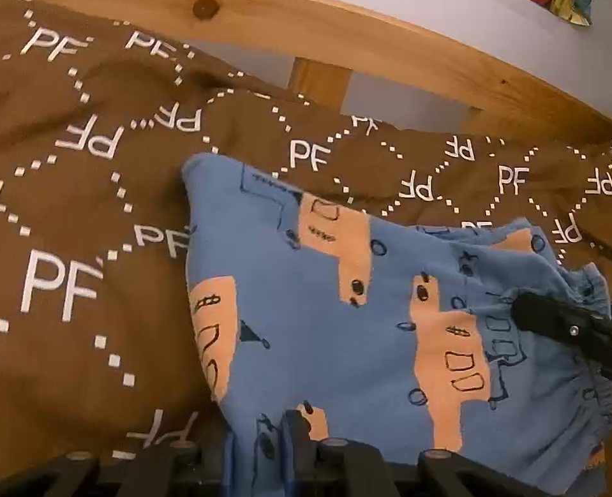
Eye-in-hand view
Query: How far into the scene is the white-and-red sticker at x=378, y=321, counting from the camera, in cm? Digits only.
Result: Not in this picture.
Query: The surface at x=505, y=285 or the wooden bed rail at x=316, y=26: which one is farther away from the camera?
Result: wooden bed rail at x=316, y=26
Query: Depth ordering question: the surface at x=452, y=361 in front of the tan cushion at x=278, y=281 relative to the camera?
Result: Not found.
Query: What's the z-distance of the surface at x=187, y=75 from the camera, in cm? Digits only.
Result: 29.6
Query: Give the pixel coordinates of the ruffled waistband.
Result: x=590, y=390
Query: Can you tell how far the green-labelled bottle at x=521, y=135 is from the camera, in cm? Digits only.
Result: Not in this picture.
